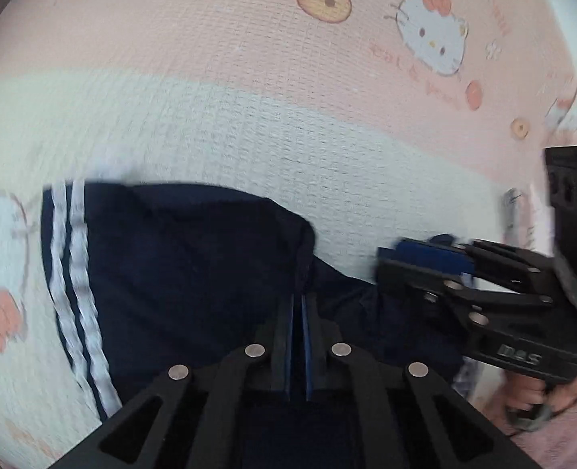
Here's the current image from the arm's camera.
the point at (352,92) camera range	183 mm
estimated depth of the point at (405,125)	209 mm
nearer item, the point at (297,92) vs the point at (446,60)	The point at (297,92)
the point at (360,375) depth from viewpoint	64 mm
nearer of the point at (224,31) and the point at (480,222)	The point at (224,31)
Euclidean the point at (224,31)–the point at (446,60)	338 mm
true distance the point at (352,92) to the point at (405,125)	67 mm
